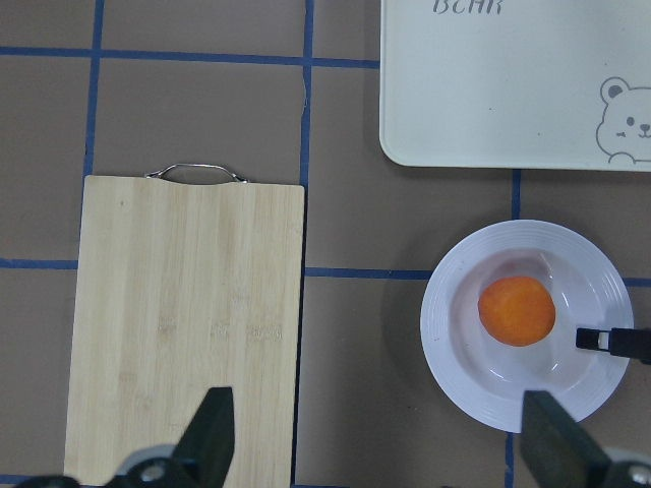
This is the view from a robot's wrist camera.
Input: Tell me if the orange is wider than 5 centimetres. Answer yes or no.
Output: Yes.
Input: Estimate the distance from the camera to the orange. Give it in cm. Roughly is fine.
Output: 48
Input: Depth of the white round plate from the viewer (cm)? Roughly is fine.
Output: 50
